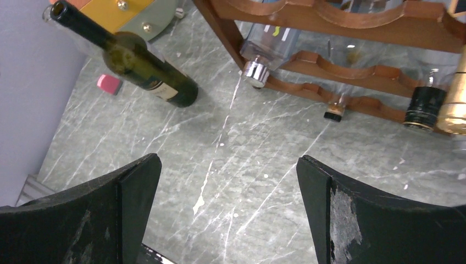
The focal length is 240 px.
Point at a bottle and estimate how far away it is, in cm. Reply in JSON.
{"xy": [141, 67], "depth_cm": 38.6}
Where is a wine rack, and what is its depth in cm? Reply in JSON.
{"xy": [418, 25], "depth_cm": 18.4}
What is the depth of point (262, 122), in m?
0.477
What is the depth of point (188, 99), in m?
0.520
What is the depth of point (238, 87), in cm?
51.2
